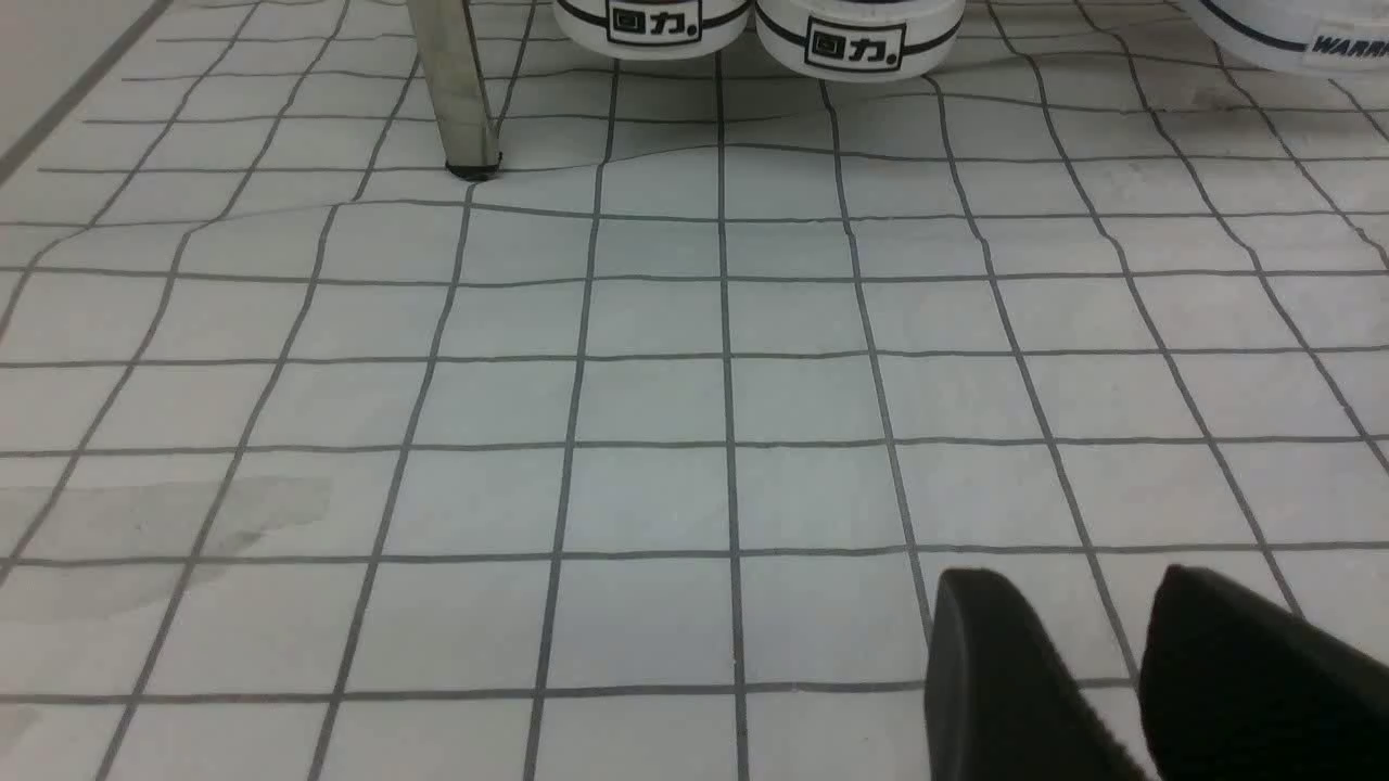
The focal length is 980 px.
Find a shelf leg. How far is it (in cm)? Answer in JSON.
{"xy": [455, 86], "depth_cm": 37.1}
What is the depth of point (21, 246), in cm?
36.1
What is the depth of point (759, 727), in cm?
22.9
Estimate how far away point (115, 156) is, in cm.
40.3
